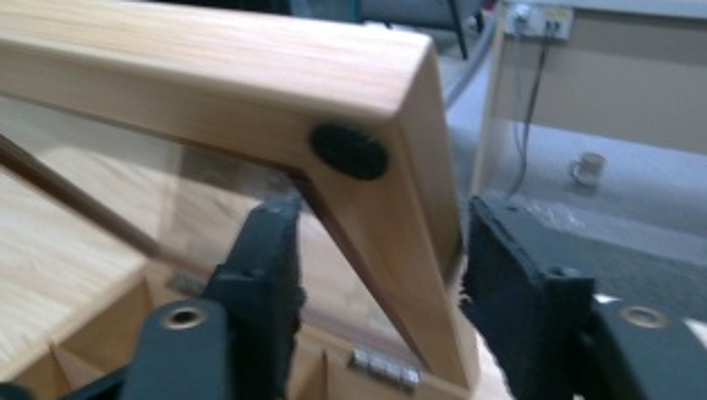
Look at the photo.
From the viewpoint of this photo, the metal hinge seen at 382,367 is 25.2 cm away.
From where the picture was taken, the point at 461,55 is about 338.6 cm away.
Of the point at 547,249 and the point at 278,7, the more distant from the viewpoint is the point at 278,7.
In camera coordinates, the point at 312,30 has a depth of 7.2 cm.
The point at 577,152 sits 209.3 cm from the camera.
